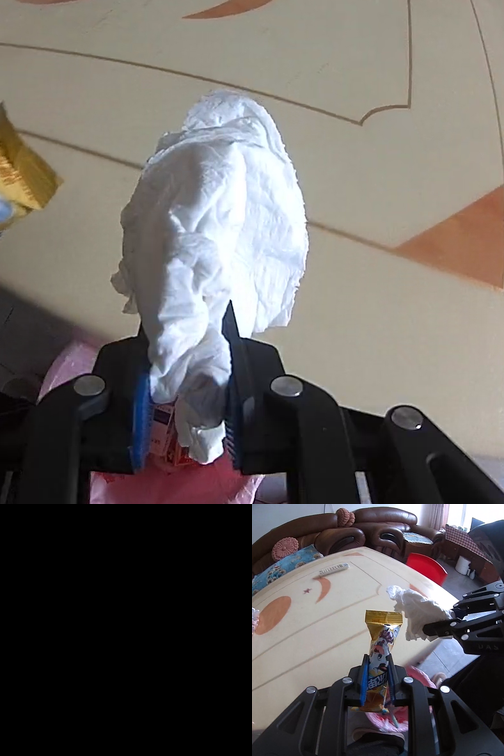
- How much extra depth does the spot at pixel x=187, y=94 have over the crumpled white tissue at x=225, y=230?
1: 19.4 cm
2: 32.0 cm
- 1
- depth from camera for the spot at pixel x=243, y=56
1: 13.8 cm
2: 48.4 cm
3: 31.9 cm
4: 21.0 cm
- 3
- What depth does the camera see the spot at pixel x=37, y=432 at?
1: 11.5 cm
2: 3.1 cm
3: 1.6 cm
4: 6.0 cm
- 4
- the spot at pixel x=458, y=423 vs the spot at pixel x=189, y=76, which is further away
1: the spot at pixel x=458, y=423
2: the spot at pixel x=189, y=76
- 2
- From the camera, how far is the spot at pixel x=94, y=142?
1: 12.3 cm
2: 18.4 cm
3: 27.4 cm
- 3
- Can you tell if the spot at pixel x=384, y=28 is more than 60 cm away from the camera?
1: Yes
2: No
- 2
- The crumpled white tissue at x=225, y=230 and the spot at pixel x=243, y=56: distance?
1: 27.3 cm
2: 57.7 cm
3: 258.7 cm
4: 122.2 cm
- 1
